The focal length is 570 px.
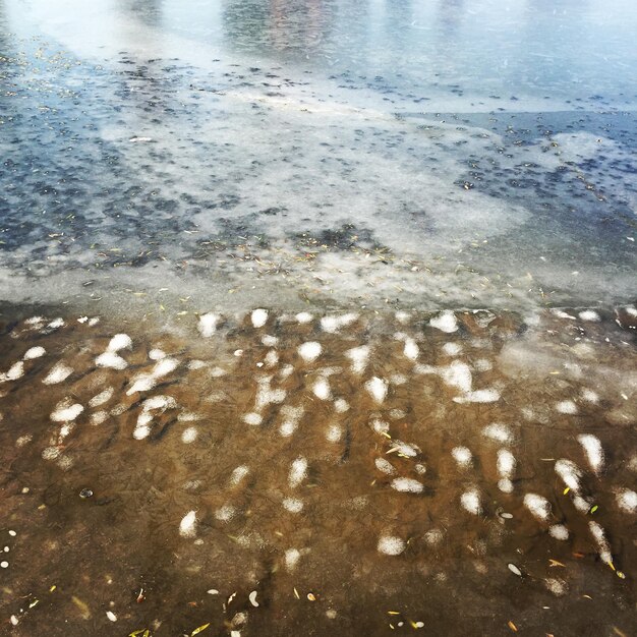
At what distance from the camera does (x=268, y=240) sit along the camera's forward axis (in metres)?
4.20

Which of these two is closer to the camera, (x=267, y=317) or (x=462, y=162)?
(x=267, y=317)

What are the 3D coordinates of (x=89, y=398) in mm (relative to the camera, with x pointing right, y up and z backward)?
(-1139, -396, -2848)

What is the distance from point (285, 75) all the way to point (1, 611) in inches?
291

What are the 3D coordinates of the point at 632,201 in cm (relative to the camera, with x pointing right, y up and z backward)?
(268, 100, -491)

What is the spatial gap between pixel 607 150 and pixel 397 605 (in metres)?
5.43

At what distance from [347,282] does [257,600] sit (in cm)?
216

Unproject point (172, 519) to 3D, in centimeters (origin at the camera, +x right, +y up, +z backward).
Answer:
(-59, -82, -233)

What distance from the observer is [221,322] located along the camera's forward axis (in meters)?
3.39

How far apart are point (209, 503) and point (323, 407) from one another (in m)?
0.74

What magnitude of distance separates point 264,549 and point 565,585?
45.1 inches

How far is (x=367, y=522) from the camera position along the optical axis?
2348mm

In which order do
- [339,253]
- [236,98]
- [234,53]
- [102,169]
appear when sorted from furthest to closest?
[234,53] → [236,98] → [102,169] → [339,253]

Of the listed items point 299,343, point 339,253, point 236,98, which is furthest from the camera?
point 236,98

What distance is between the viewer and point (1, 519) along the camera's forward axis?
2299 millimetres

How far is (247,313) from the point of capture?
11.4 ft

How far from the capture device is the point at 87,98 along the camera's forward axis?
6770 mm

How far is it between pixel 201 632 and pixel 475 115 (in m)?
6.32

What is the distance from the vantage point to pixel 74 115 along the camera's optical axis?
6.29 meters

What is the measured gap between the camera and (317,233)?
4.32 m

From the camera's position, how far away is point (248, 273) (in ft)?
12.6

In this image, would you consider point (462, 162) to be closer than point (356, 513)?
No

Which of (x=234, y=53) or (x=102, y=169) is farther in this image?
(x=234, y=53)
